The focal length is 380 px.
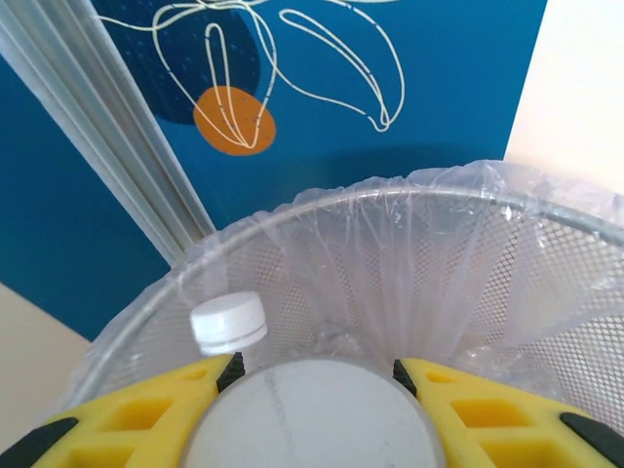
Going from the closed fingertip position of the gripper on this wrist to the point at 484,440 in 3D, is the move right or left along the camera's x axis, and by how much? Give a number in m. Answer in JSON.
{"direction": "right", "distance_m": 0.024}

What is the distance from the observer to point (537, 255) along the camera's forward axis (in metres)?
0.174

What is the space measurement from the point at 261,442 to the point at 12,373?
232mm

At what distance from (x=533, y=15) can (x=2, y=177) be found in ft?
0.974

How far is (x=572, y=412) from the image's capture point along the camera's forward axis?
63 millimetres

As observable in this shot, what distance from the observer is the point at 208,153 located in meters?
0.305

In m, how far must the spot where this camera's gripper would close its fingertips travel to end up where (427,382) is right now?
0.029

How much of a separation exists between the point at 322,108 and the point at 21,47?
174 millimetres

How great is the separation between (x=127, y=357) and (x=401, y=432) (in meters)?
0.130

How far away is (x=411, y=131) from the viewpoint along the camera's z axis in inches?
10.15

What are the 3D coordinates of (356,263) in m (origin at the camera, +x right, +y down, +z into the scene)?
(0.024, 0.016, 0.207)

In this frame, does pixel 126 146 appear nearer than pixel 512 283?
No

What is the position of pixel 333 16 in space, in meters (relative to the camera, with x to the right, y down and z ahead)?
(0.012, -0.119, 0.209)

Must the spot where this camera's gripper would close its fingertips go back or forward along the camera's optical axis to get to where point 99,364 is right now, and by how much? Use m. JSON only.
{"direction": "forward", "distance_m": 0.053}

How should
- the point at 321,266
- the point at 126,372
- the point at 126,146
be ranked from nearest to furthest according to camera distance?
the point at 126,372, the point at 321,266, the point at 126,146

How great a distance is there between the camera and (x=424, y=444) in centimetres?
5.9

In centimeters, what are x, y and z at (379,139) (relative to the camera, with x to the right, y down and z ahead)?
(4.7, -6.5, 26.8)

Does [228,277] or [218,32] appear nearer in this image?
[228,277]

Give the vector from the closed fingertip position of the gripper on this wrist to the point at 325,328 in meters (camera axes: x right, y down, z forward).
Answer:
(0.006, 0.024, 0.145)

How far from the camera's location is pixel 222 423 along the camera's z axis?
0.209ft

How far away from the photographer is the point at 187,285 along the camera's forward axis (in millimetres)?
170

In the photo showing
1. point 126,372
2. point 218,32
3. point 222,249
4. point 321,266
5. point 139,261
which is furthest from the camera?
point 139,261

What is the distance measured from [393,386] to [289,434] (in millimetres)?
20

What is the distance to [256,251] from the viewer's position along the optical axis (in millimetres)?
184

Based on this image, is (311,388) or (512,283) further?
(512,283)

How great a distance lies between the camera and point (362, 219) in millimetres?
192

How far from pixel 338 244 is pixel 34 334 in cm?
19.5
